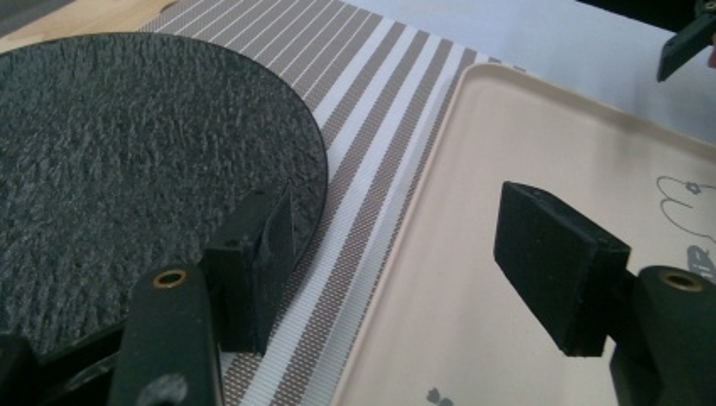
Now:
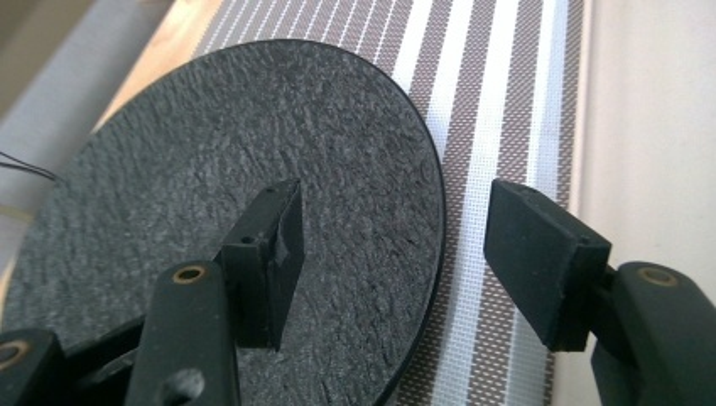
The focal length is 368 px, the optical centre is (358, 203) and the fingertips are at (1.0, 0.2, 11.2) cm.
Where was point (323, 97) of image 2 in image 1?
[256, 108]
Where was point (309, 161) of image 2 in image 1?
[229, 149]
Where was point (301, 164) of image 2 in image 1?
[222, 151]
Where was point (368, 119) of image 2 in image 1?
[287, 136]
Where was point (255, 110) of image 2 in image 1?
[195, 96]
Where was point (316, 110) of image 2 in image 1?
[248, 115]
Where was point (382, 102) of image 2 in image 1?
[301, 128]
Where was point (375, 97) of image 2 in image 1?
[297, 123]
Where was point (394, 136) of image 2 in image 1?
[302, 153]
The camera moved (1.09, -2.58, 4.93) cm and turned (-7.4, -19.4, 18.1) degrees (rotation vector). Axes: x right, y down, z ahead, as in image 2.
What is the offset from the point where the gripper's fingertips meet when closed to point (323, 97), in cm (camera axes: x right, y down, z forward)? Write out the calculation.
In image 1: (256, 108)
Lens distortion: small
With the camera's turn undone = (256, 108) rotated by (7.4, 19.4, -18.1) degrees = (348, 79)
Shift in x = 348 - 323 = 25 px
Pixels from centre = 348 - 358 = -10 px
Depth = (focal length * move right - pixels from centre * move ahead) / shift = (368 * 1.09 - (-10) * 4.93) / 25 = (401.12 - (-49.3)) / 25 = 450.42 / 25 = 18.0 cm
Right of the camera = (x - centre x) * depth / focal length = (323 - 358) * 18.0 / 368 = -1.7 cm
Down from the camera = (y - centre y) * depth / focal length = (97 - 203) * 18.0 / 368 = -5.2 cm
From the fingertips = (right, down, depth) - fingertips = (-1.7, -5.2, 18.0) - (1.0, 0.2, 11.2) = (-2.7, -5.4, 6.8) cm
Between the fingers? no
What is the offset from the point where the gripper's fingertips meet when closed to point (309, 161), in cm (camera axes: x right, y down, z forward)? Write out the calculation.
In image 1: (229, 149)
Lens distortion: small
With the camera's turn undone = (229, 149) rotated by (7.4, 19.4, -18.1) degrees = (338, 127)
Shift in y = 127 - 161 = -34 px
Pixels from centre = 127 - 203 = -76 px
Depth = (focal length * move down - pixels from centre * move ahead) / shift = (368 * (-2.58) - (-76) * 4.93) / (-34) = (-949.44 - (-374.68)) / (-34) = -574.76 / (-34) = 16.9 cm
Right of the camera = (x - centre x) * depth / focal length = (309 - 358) * 16.9 / 368 = -2.3 cm
Down from the camera = (y - centre y) * depth / focal length = (161 - 203) * 16.9 / 368 = -1.9 cm
From the fingertips = (right, down, depth) - fingertips = (-2.3, -1.9, 16.9) - (1.0, 0.2, 11.2) = (-3.3, -2.1, 5.7) cm
Between the fingers? no
